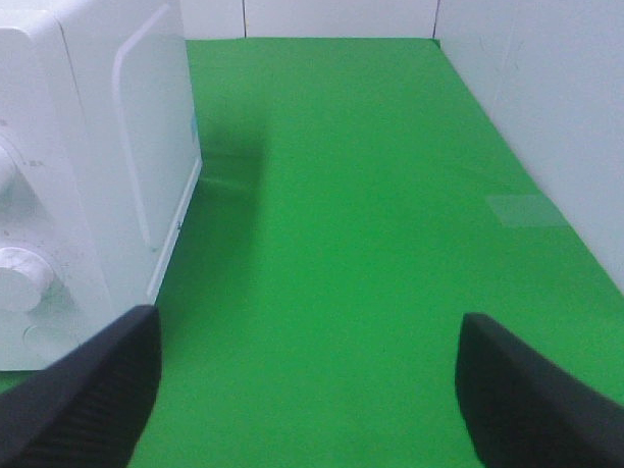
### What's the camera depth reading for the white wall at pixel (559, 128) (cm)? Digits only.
52.8

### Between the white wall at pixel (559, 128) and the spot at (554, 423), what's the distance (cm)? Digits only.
51.5

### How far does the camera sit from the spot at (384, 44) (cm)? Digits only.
95.8

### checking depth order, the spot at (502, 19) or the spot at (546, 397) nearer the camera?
spot at (546, 397)

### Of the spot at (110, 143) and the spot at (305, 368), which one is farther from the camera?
spot at (305, 368)

